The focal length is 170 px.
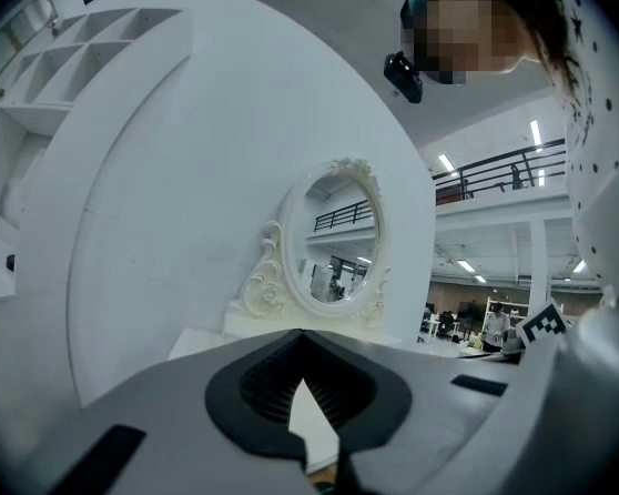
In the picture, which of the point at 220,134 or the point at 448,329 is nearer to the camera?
the point at 220,134

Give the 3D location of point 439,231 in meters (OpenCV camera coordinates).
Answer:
(2.677, -0.335, 2.976)

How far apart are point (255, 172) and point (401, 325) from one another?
1106 mm

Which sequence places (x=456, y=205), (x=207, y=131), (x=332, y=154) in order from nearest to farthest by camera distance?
(x=207, y=131)
(x=332, y=154)
(x=456, y=205)

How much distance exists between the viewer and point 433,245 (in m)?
1.121

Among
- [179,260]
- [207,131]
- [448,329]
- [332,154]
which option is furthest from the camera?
[448,329]

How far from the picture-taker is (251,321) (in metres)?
0.486

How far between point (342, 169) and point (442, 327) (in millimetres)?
7141

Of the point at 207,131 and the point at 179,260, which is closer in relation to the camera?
the point at 179,260

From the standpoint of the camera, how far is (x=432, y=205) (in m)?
1.161

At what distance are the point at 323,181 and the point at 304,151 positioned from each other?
155 millimetres

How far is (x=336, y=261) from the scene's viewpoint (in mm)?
715

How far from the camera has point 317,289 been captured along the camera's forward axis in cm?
65.9

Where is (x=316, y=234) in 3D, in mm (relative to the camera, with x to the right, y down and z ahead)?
(29, -51, 671)

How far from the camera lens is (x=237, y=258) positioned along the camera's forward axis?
53.0 centimetres

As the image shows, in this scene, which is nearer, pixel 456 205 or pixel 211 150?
pixel 211 150

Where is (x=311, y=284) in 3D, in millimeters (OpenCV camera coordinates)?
(7, 145, 644)

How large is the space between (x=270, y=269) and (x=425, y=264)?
1.070 meters

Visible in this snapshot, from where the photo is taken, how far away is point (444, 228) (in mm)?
2849

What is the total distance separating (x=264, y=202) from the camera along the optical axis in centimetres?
57.6

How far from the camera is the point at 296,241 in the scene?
2.034 ft

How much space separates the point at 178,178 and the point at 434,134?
18.840ft

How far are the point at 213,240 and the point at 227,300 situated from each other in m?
0.204
